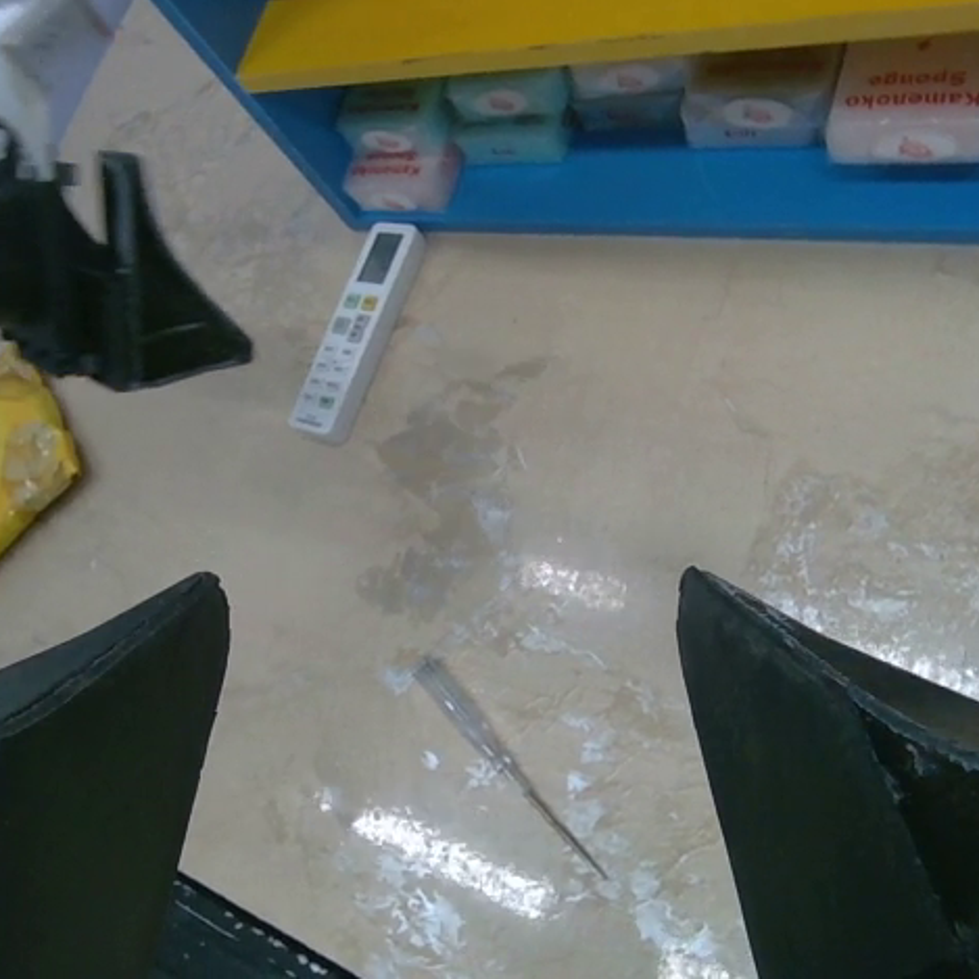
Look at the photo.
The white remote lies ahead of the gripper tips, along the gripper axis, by 34.7 centimeters.
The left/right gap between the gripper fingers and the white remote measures 4.8 centimeters to the left.
